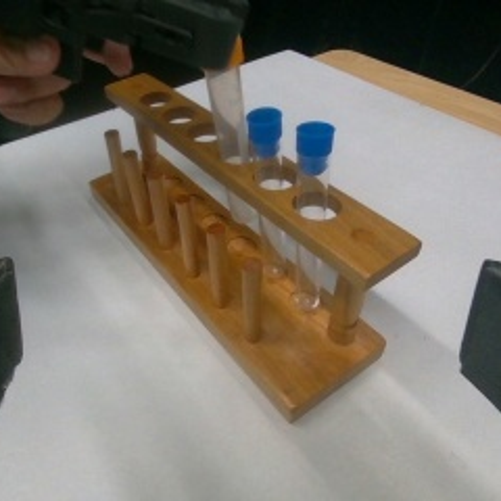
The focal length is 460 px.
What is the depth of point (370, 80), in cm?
54.3
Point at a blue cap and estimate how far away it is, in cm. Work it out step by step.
Position in the image: (266, 117)
Edge pixels: (264, 107), (264, 155)
Apparent span = 155 - 107 = 48 px
Real span ~ 2.2 cm
Depth = focal length * real span / apparent span = 460 * 2.2 / 48 = 21.1 cm
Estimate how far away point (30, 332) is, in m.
0.278
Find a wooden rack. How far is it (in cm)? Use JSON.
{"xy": [299, 349], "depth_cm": 24.0}
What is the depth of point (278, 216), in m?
0.213
